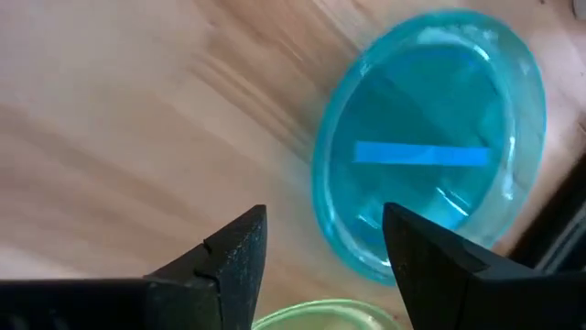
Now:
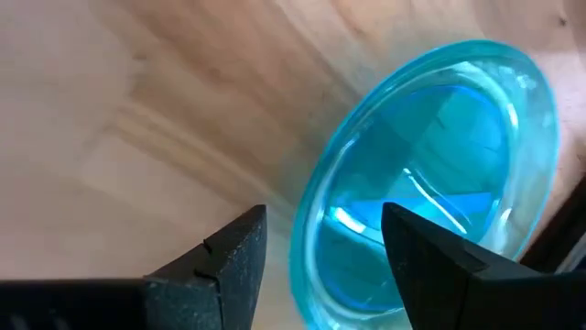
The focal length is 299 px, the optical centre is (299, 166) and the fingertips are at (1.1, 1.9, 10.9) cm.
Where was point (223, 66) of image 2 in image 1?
[265, 30]
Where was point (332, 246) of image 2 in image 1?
[348, 181]
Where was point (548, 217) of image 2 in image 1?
[556, 181]
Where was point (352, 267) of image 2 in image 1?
[367, 206]
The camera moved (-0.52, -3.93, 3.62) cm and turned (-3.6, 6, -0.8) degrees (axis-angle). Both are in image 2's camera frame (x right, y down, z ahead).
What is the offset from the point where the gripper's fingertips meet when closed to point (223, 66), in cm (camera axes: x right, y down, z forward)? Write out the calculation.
Same point in image 1: (265, 30)
Lens distortion: small
Without the rotation = (265, 30) rotated by (3.6, -6, 0.8) degrees = (233, 3)
Parallax in y = 3 - 66 = -63 px
Pixels from centre = 3 - 166 = -163 px
Depth = (focal length * move down - pixels from centre * move ahead) / parallax = (299 * (-3.93) - (-163) * 3.62) / (-63) = (-1175.07 - (-590.06)) / (-63) = -585.01 / (-63) = 9.3 cm
Right of the camera = (x - centre x) * depth / focal length = (223 - 299) * 9.3 / 299 = -2.4 cm
Down from the camera = (y - centre y) * depth / focal length = (66 - 166) * 9.3 / 299 = -3.1 cm
From the fingertips = (right, down, depth) - fingertips = (-2.4, -3.1, 9.3) - (1.1, 1.9, 10.9) = (-3.5, -5.0, -1.6) cm
If I closed now, would that point be between the fingertips? no
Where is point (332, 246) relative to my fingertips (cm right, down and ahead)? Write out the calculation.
Same point in image 1: (348, 181)
Lens distortion: small
Without the rotation = (348, 181) rotated by (3.6, -6, 0.8) degrees = (316, 163)
Parallax in y = 163 - 246 = -83 px
Pixels from centre = 163 - 166 = -3 px
Depth = (focal length * move down - pixels from centre * move ahead) / parallax = (299 * (-3.93) - (-3) * 3.62) / (-83) = (-1175.07 - (-10.86)) / (-83) = -1164.21 / (-83) = 14.0 cm
Right of the camera = (x - centre x) * depth / focal length = (332 - 299) * 14.0 / 299 = 1.5 cm
Down from the camera = (y - centre y) * depth / focal length = (246 - 166) * 14.0 / 299 = 3.7 cm
From the fingertips = (right, down, depth) - fingertips = (1.5, 3.7, 14.0) - (1.1, 1.9, 10.9) = (0.4, 1.8, 3.1) cm
If I closed now, would that point be between the fingertips? no
